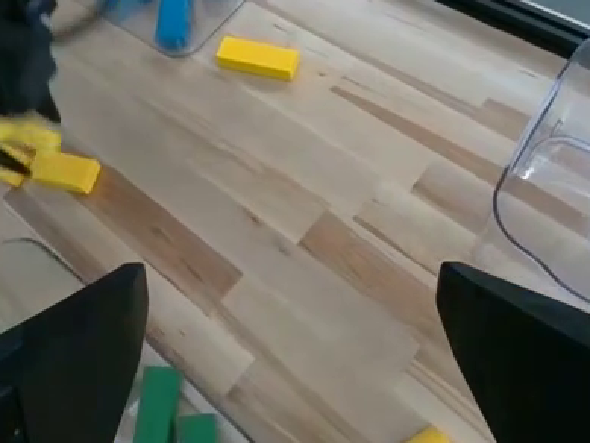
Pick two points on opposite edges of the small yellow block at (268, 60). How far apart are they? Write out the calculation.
Real size ~ 7.8 cm
Opposite edges: (219, 50), (296, 66)
Size in the image = sqrt((296 - 219)**2 + (66 - 50)**2) = 79 px
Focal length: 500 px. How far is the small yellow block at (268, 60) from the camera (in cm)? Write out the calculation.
Depth = focal length * real size / size in the image = 500 * 7.8 / 79 = 49.4 cm
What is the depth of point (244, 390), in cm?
35.9
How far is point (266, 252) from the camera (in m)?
0.400
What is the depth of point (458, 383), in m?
0.339
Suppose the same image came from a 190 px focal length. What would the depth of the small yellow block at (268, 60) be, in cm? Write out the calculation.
Depth = focal length * real size / size in the image = 190 * 7.8 / 79 = 18.8 cm
